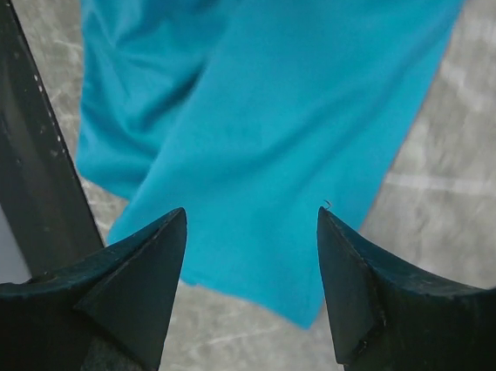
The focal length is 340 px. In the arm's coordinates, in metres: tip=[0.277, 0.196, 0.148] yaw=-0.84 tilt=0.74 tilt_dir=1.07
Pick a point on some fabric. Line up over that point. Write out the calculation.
Fabric: at (254, 96)
Where the gripper would land: (303, 169)
Error right in the image ~ -0.036 m
Error up in the image ~ 0.056 m
Image right, in the arm's axes = (cos(yaw), sin(yaw)) = (cos(-0.84), sin(-0.84)) = (0.667, -0.745)
Image up, in the arm's axes = (-sin(yaw), cos(yaw)) = (0.745, 0.667)
Move = error right * image right + error up * image up = -0.036 * (0.667, -0.745) + 0.056 * (0.745, 0.667) = (0.018, 0.064) m
Target = tip + move = (0.277, 0.196) + (0.018, 0.064) = (0.295, 0.260) m
Length of the move = sqrt(0.018**2 + 0.064**2) = 0.066 m
Lined up already (within 0.02 m)? 0.066 >= 0.02, so no
